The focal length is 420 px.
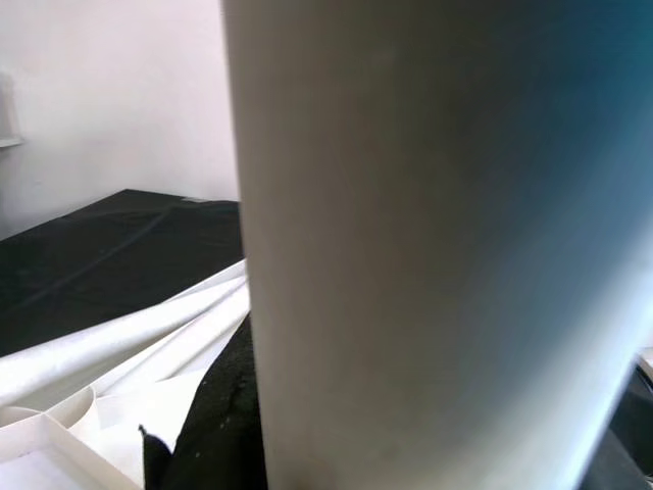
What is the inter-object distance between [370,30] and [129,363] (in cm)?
40.7

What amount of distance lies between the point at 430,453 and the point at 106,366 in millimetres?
396

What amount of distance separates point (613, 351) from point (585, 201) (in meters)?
0.03

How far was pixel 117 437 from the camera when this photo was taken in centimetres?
32.4

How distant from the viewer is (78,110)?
0.84m

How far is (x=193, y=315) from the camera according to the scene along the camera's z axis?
453 millimetres

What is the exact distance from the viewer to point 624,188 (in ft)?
0.16

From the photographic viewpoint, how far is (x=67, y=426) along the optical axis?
337 millimetres

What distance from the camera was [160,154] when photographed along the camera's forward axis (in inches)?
34.01

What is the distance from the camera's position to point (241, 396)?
0.229ft

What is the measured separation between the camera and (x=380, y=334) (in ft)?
0.18

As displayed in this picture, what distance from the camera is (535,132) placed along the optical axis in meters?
0.04

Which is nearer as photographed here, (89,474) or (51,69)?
(89,474)

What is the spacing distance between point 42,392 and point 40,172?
74.2 cm

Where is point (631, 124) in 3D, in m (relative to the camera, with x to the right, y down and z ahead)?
(0.033, -0.013, 0.045)

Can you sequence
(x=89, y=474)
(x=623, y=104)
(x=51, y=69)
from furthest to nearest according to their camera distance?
1. (x=51, y=69)
2. (x=89, y=474)
3. (x=623, y=104)

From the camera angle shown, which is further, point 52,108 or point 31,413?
point 52,108

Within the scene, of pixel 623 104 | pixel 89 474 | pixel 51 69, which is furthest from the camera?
pixel 51 69

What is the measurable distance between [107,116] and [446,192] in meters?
0.95

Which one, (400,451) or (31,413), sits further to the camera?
(31,413)

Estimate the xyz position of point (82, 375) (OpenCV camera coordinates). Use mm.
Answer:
(-217, 116, 366)

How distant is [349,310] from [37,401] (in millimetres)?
394

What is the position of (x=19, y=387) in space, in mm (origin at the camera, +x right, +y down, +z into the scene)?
(-244, 114, 329)
